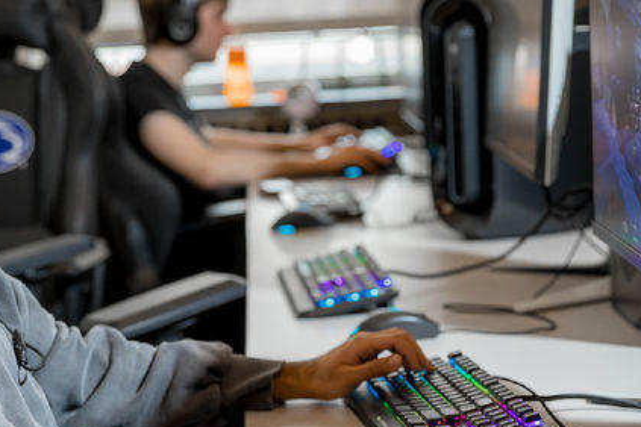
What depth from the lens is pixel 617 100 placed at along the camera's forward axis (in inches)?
60.7

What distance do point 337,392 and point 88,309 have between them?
1.35m

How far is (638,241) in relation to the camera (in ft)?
4.97

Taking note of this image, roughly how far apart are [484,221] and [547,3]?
1.85ft

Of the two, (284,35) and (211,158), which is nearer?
(211,158)

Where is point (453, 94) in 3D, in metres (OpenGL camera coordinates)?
(0.25, 0.22, -2.45)

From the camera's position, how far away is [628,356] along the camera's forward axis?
1637 millimetres

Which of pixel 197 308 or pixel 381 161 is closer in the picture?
pixel 197 308

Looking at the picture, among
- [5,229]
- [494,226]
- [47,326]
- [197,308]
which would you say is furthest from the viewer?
[5,229]

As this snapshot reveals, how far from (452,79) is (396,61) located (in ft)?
7.03

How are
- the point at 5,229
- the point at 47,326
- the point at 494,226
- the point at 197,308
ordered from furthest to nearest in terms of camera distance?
the point at 5,229, the point at 494,226, the point at 197,308, the point at 47,326

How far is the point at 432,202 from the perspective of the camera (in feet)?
9.16

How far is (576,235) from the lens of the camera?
2.39 meters

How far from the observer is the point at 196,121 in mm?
3397

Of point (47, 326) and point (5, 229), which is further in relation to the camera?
point (5, 229)

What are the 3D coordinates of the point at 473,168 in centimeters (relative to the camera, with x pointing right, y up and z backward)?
(28, 8, -243)

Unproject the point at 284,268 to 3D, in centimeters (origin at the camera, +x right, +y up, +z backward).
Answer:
(-6, -9, -224)

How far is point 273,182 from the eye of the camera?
3.25 m

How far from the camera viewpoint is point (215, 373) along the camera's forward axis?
1569mm

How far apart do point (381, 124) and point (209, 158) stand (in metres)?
1.33

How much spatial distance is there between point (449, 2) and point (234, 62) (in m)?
1.86

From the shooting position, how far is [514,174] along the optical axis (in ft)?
7.84

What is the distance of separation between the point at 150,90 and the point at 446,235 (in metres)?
1.05
